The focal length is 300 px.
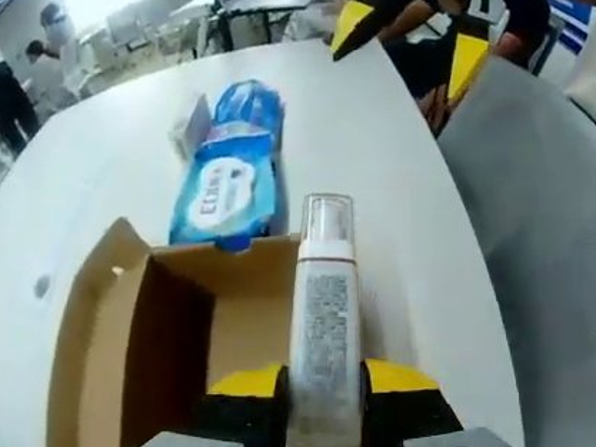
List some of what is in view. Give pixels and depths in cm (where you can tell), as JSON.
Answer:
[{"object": "slim clear pump bottle", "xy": [323, 307]}, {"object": "grey mesh chair", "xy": [578, 264]}, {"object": "open brown shoe box", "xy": [136, 350], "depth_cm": 18.4}]

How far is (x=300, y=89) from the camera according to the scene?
1.717ft

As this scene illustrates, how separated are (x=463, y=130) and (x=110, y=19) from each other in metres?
5.064

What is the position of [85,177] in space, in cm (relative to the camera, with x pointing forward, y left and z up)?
(47.8, 41.8, 9.0)

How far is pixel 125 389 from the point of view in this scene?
160 millimetres

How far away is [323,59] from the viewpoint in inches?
23.81

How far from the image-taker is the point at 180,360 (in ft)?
0.753

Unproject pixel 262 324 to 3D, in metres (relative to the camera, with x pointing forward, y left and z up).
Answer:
(0.266, 0.034, -0.093)

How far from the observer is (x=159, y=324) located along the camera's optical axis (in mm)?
216

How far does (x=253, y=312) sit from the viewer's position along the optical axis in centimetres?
27.5

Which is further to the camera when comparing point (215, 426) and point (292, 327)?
point (292, 327)

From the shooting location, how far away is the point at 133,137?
0.525 m

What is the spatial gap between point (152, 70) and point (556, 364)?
12.733ft

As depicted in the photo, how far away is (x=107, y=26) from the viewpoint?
3.125 meters

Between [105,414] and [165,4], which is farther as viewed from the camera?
[165,4]

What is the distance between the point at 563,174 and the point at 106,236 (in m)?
0.437

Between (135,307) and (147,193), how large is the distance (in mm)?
259

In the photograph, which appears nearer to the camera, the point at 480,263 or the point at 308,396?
the point at 308,396
